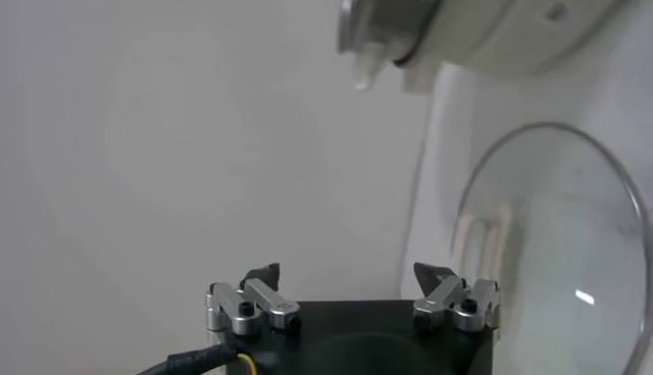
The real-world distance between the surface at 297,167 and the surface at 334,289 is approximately 288 mm.
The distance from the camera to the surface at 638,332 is 233 mm.
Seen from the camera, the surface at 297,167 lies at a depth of 702 mm.
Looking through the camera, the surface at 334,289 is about 760 mm away.
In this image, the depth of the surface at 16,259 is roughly 707 mm.
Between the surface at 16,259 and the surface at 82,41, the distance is 475 mm.
